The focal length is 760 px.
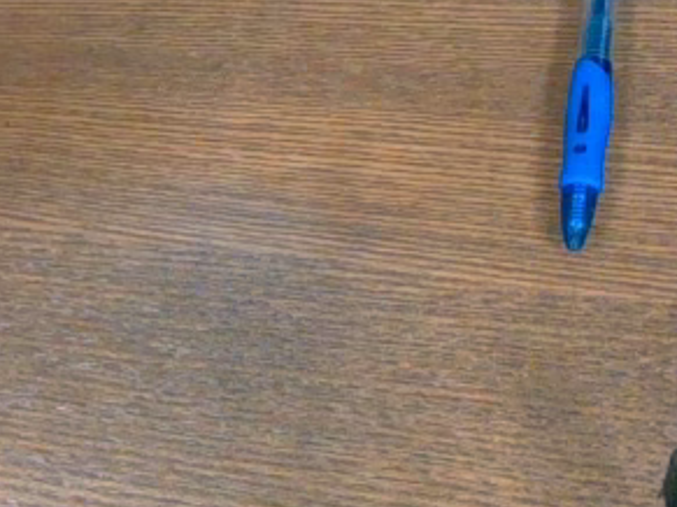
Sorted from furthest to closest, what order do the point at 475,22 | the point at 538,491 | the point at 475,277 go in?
the point at 475,22 → the point at 475,277 → the point at 538,491

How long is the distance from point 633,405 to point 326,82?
12.6 cm

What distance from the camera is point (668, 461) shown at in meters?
0.177

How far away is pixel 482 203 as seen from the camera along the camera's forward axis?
8.26 inches

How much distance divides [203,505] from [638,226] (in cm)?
13.1

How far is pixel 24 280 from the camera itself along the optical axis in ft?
0.733

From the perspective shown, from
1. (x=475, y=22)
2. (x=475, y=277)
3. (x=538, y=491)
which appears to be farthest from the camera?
(x=475, y=22)

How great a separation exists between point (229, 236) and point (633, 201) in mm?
111

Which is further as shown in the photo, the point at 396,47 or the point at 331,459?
the point at 396,47

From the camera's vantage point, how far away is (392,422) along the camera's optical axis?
19.0 centimetres

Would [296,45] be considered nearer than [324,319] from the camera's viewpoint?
No

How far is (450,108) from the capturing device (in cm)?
22.4

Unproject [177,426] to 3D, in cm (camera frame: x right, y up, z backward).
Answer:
(-4.2, -4.5, -19.8)

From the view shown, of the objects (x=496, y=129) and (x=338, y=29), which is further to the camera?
(x=338, y=29)

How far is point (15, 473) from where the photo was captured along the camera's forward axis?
0.200m

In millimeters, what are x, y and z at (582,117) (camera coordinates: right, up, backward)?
(65, 37, -203)

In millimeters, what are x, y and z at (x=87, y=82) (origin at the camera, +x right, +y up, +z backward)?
(-86, 58, -251)

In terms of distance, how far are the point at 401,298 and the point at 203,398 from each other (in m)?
0.058

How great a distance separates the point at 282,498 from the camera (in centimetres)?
18.7

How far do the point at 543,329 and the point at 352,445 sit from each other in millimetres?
56

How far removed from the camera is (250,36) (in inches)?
9.77

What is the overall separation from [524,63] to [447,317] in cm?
8.3

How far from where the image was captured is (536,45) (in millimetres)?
228
